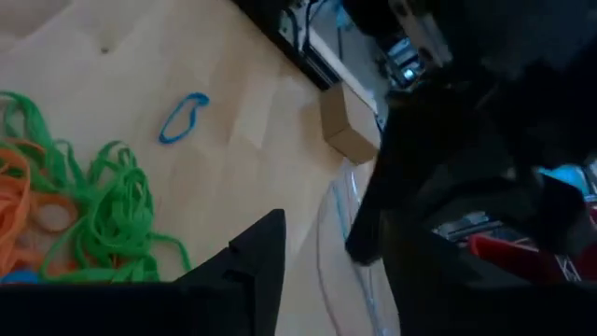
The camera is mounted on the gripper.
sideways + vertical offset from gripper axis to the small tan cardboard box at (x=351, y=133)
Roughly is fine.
Move 0.07 m right and 0.06 m down.
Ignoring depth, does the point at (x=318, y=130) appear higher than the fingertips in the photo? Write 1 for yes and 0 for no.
1.
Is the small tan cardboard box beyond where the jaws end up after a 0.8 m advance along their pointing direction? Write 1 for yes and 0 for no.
0
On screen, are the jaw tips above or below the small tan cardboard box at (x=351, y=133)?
In the image, the jaw tips are below the small tan cardboard box at (x=351, y=133).
